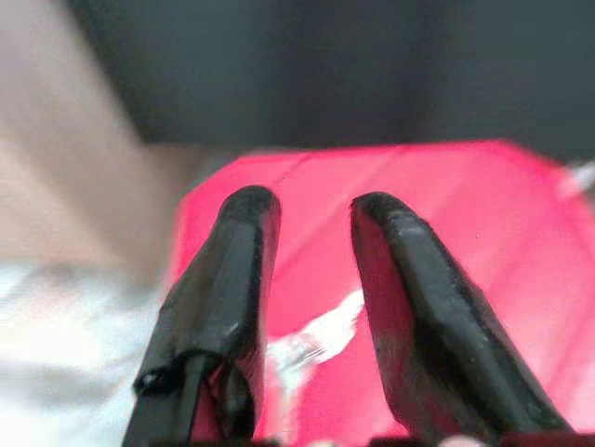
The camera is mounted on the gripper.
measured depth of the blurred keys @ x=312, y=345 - 8 in.
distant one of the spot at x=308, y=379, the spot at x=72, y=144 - The spot at x=72, y=144.
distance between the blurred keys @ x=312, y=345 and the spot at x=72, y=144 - 17 in.
